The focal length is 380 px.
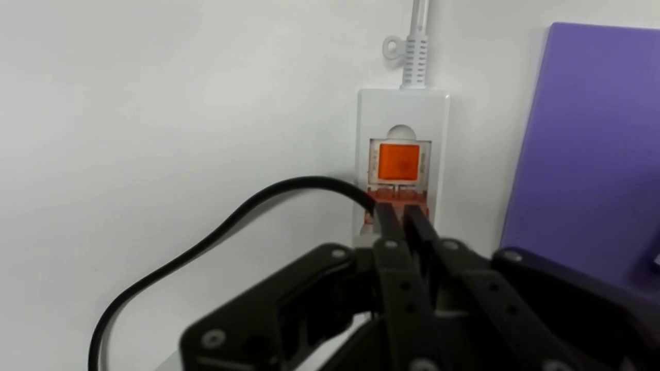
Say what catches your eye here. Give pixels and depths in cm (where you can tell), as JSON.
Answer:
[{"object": "adapter", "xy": [378, 110], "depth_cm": 20.9}, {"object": "black cable", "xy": [227, 229]}, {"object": "orange switch", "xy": [398, 162], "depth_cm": 21.0}]

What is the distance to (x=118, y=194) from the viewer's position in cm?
27.8

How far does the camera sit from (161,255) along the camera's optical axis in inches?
11.24

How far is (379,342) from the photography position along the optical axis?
0.086 m

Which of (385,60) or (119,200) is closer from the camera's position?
(385,60)

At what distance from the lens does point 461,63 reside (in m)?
0.228

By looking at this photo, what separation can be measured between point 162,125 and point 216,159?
0.145 ft

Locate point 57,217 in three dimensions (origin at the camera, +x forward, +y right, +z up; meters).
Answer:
(0.290, -0.211, -0.023)

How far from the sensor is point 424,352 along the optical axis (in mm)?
73

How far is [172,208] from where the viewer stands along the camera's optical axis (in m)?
0.275

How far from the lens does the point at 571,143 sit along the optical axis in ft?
0.759

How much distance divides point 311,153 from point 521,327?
0.186m

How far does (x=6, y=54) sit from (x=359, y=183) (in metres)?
0.263

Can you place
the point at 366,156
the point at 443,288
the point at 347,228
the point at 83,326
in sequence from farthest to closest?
1. the point at 83,326
2. the point at 347,228
3. the point at 366,156
4. the point at 443,288

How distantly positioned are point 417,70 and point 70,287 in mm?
311

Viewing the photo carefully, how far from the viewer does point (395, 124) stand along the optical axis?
8.18 inches

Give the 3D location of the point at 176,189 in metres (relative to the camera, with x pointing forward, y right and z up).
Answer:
(0.271, -0.112, -0.001)

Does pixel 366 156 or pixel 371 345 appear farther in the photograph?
pixel 366 156
